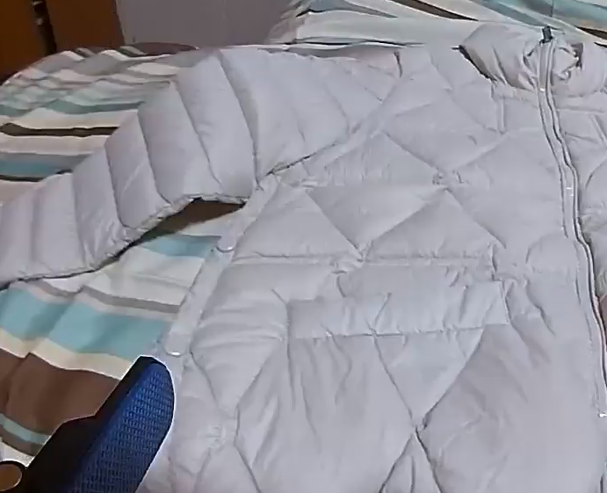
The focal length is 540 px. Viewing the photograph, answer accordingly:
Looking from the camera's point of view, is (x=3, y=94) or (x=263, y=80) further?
(x=3, y=94)

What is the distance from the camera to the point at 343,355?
293mm

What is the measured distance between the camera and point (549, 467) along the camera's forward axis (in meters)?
0.230

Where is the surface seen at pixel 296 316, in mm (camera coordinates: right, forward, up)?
(-5, 318, -41)

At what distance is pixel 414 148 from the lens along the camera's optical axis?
1.431 ft

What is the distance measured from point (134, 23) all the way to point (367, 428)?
180.5 centimetres

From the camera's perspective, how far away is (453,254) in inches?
13.41

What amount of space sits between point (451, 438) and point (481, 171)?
0.227 meters

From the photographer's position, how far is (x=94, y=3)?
1538mm

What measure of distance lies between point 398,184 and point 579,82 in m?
0.262

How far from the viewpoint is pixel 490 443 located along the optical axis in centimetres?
24.4

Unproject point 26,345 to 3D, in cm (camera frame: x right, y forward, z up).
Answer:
(-20.6, 35.8, -7.4)

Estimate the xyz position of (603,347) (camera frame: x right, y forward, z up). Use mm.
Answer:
(171, 276, -61)

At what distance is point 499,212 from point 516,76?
0.221 metres

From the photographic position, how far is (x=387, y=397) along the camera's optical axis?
0.271 meters

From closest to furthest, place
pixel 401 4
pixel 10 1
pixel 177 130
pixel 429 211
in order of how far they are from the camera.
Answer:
1. pixel 429 211
2. pixel 177 130
3. pixel 401 4
4. pixel 10 1

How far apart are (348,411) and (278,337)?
6.3 centimetres

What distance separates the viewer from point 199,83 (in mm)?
461

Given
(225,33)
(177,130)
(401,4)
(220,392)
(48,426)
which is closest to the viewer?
(220,392)

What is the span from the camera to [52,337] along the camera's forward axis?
36.1 cm

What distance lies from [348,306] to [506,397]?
0.350 feet

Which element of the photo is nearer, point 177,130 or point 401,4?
point 177,130
